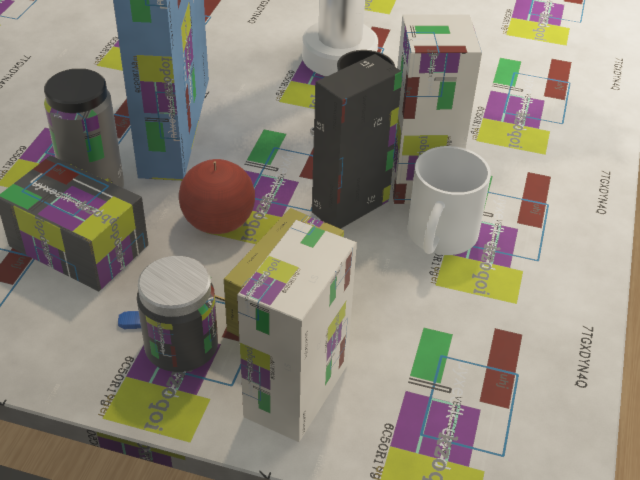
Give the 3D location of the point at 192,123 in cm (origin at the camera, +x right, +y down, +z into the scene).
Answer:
(-15.4, -14.1, 113.3)

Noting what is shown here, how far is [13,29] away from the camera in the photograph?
1.321 meters

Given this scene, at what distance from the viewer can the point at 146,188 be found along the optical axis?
1.086 metres

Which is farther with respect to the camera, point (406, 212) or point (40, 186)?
point (406, 212)

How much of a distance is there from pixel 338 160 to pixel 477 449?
32.3 cm

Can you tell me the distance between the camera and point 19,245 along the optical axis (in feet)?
3.273

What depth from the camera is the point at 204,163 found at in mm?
1007

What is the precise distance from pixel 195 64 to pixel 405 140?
0.288 meters

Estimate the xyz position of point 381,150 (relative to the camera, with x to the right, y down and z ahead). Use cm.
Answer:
(6.6, -9.6, 101.2)

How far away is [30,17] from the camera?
134.5cm

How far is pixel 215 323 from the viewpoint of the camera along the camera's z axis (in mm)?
888

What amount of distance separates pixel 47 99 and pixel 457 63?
42.3 cm

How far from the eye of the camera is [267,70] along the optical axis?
1266mm

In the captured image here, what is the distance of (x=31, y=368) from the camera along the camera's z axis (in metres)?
0.896

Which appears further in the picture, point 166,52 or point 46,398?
point 166,52

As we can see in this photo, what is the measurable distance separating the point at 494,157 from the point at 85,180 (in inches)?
19.20
